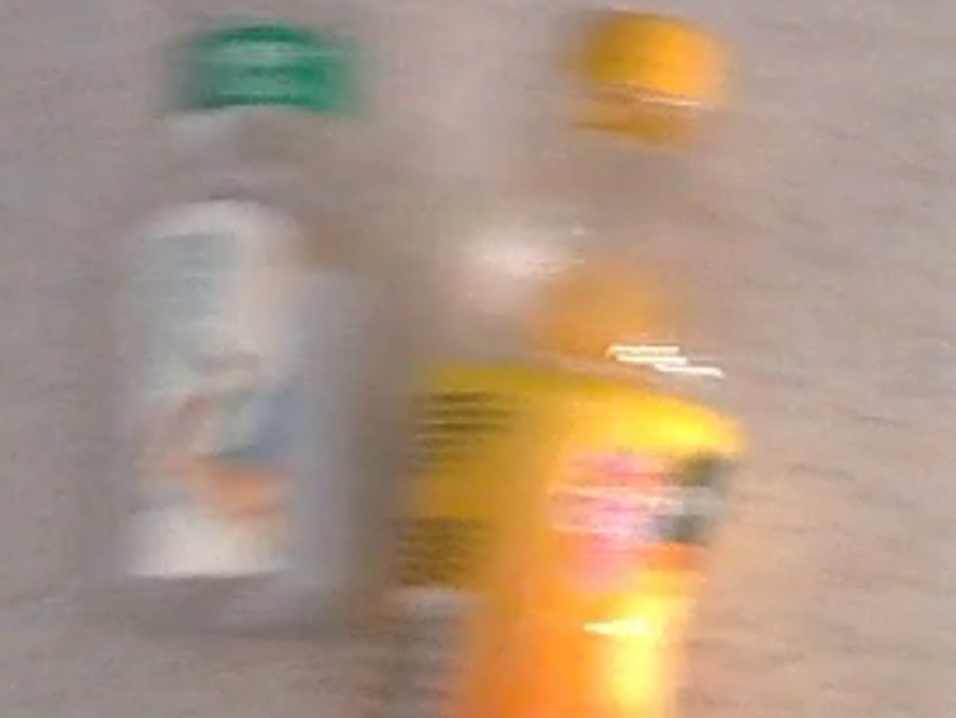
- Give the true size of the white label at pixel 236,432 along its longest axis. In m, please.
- close to 0.075 m
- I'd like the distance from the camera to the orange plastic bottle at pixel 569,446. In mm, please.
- Around 249 mm.
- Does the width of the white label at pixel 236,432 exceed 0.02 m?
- yes
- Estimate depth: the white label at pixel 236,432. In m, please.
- Somewhere near 0.270 m.
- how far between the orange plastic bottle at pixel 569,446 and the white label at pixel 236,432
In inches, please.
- Just about 2.6 in.
